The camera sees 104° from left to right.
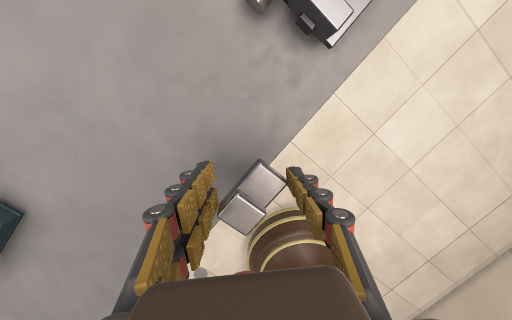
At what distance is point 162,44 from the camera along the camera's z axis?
0.649ft

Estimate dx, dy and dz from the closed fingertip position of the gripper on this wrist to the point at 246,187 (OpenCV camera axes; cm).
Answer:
(-0.4, 0.0, 0.6)

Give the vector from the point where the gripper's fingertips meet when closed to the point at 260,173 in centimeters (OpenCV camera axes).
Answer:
(0.8, -1.3, 0.2)

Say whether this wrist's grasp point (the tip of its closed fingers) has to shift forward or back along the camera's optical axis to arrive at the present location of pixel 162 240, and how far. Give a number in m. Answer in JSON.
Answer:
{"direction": "back", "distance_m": 0.085}

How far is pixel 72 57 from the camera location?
0.198m

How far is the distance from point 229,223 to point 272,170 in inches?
2.29

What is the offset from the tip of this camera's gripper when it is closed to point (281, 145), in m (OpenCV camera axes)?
(0.034, -0.041, 0.066)

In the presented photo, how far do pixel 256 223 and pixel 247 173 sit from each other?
44mm

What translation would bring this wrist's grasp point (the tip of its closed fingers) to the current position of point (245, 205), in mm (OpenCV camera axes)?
(-5, 14, -2)

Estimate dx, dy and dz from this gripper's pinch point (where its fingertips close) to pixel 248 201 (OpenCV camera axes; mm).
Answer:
(-2, 10, -1)

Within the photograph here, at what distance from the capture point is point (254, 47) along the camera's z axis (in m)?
0.202

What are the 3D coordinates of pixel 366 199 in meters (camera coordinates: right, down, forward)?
(0.612, 0.219, 1.106)

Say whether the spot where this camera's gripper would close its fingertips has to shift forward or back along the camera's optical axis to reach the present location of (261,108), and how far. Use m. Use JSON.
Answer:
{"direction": "forward", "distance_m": 0.053}

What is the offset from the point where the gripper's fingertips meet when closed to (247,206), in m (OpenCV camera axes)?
(-0.003, 0.015, -0.001)

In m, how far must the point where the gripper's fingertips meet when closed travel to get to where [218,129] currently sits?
0.091

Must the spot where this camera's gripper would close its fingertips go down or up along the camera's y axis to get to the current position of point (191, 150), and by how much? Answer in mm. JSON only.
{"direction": "up", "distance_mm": 35}

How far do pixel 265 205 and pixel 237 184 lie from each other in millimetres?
31

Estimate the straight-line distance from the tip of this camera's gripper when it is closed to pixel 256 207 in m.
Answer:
0.016

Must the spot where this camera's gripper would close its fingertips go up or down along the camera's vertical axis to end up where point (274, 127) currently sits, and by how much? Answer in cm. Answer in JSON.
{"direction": "up", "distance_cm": 6.1}

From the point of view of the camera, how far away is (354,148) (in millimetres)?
1016
